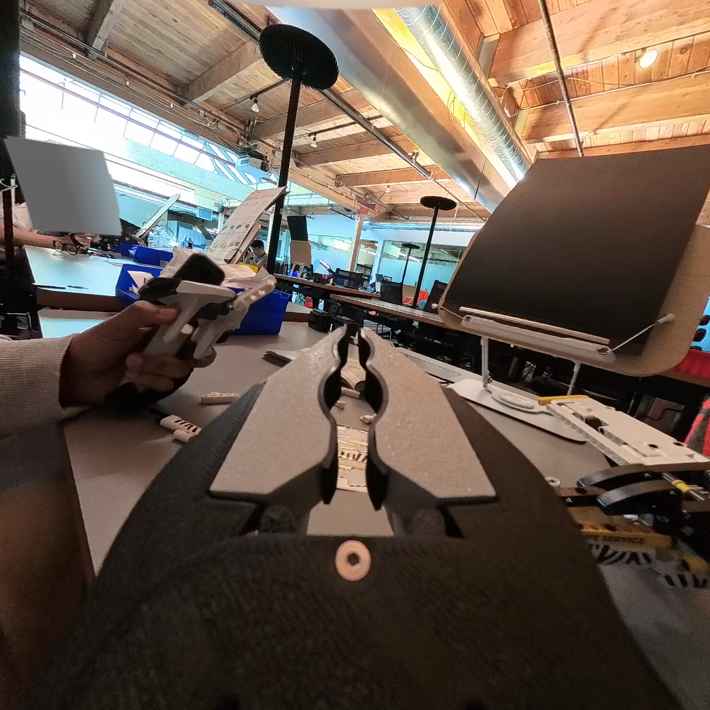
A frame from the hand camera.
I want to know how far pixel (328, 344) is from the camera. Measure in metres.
0.116 metres
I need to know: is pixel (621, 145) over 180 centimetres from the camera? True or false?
true
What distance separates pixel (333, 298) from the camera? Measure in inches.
104.5 inches
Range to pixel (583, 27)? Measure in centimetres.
252.0 centimetres
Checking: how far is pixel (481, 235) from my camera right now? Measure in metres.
0.580 metres
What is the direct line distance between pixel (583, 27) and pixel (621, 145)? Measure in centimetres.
239.7 centimetres
